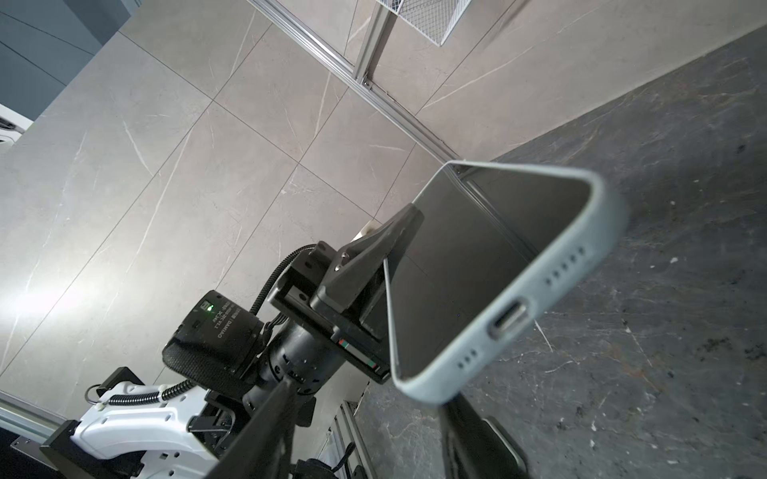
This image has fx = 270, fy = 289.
If one sentence says the charging port is not left of centre and another says the charging port is not right of centre, which sentence is wrong, the second or the first?
(a) the second (b) the first
(a) the second
Turned upside down by a half turn, would the image show the charging port in its left half?
(a) yes (b) no
(a) yes
